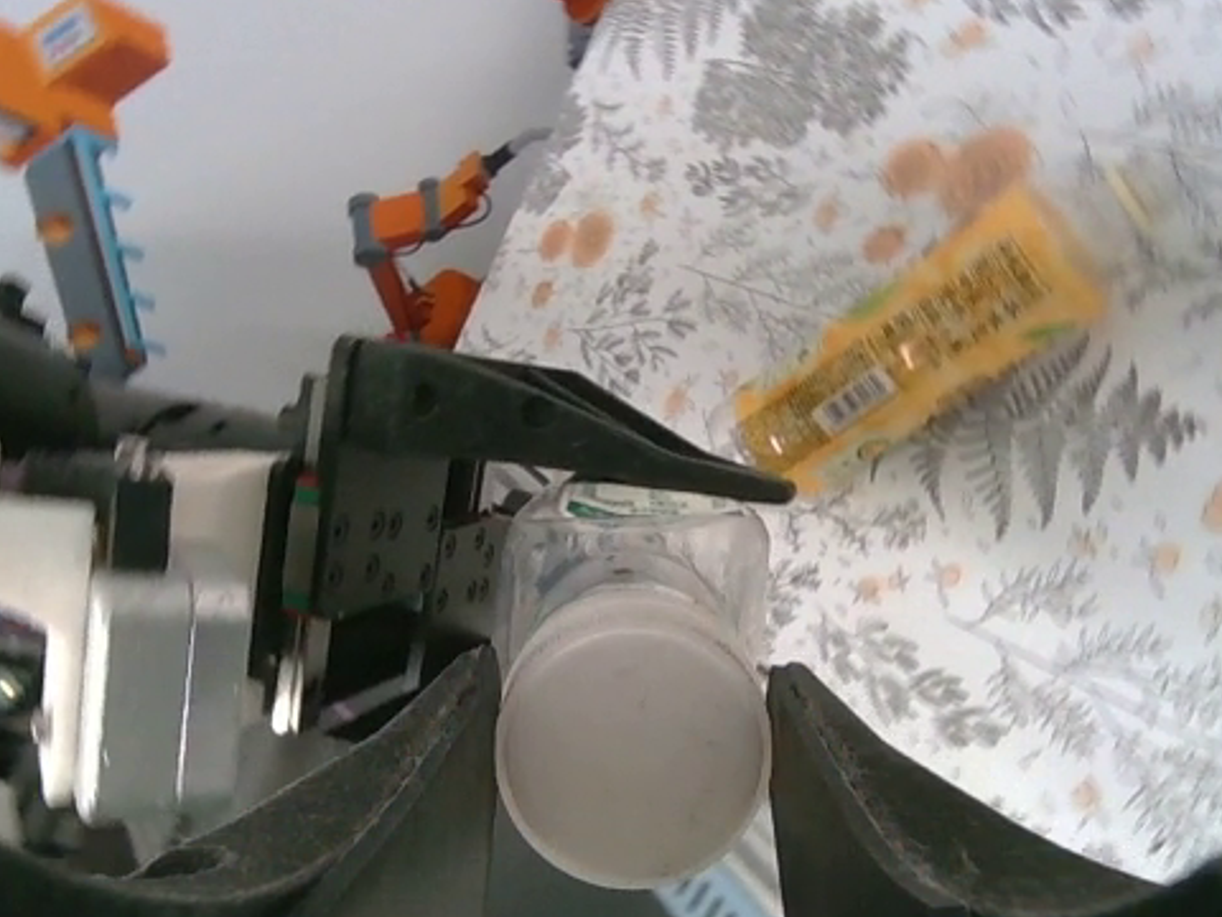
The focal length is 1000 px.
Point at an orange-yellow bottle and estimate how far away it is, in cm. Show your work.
Position in the image: (925, 324)
Edge pixels: (912, 267), (994, 377)
Size in the image = sqrt((994 - 912)^2 + (377 - 267)^2) = 137 px
Physical size: about 5.6 cm
Depth = focal length * physical size / size in the image = 1000 * 5.6 / 137 = 40.9 cm
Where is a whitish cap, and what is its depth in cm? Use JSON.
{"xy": [625, 770], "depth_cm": 13.8}
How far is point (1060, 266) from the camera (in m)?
0.373
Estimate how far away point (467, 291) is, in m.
0.822
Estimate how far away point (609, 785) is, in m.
0.139
